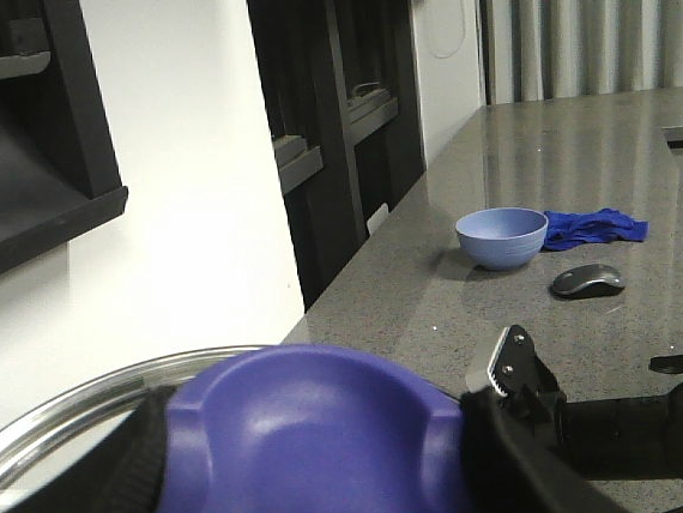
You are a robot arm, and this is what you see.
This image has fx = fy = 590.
Quick check: width of the light blue bowl (inches)? Tell me briefly.
Answer:
Around 5.0 inches, I'd say.
what is distance of the light blue bowl to the camera
Measure in inches. Tell me briefly.
Answer:
About 35.9 inches from the camera.
